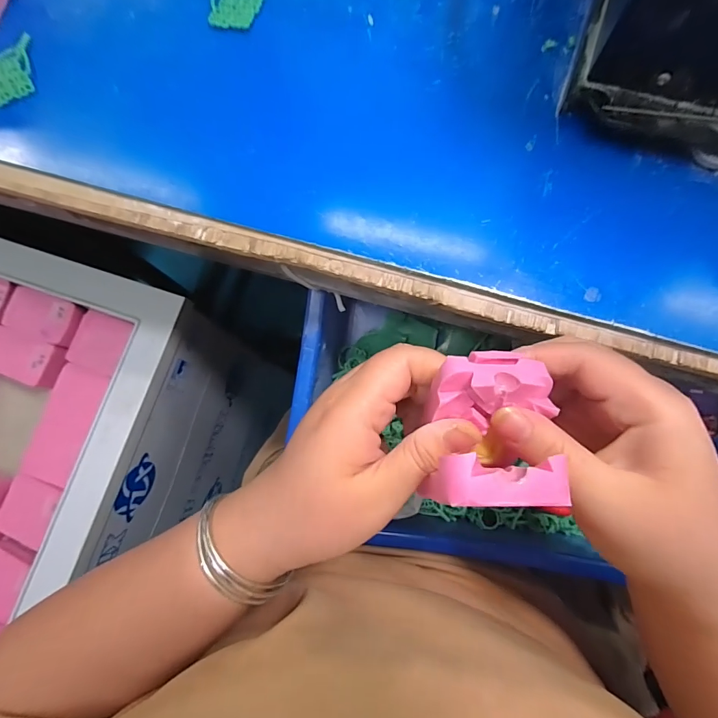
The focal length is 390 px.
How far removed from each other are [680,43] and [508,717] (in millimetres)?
297

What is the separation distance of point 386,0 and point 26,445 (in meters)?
0.48

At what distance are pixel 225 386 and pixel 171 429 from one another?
11.1 cm

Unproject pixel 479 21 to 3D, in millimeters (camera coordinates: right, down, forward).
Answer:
(70, -192, 237)

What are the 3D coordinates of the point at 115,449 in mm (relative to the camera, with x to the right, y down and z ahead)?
(-223, 86, 360)

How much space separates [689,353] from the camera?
0.631ft

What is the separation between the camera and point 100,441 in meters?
0.37

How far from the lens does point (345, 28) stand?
24.3cm

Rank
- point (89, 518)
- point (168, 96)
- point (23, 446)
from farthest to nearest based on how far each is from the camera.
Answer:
point (23, 446) → point (89, 518) → point (168, 96)

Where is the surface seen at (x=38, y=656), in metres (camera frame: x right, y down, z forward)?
(-0.163, 0.152, 0.193)

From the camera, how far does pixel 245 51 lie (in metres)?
0.24

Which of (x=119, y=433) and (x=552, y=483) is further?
(x=119, y=433)

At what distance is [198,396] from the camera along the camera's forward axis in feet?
1.55

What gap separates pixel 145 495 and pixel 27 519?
0.11 m

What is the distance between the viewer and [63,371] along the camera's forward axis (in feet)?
1.35

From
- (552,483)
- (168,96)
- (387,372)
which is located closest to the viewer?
(552,483)

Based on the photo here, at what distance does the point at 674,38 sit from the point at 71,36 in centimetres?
32.6

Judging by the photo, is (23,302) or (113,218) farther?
(23,302)

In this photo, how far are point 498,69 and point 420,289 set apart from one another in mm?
135

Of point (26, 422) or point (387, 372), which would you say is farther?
point (26, 422)

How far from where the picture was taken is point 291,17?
0.25 meters

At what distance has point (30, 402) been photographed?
40.7cm

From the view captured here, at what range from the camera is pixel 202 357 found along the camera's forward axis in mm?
458
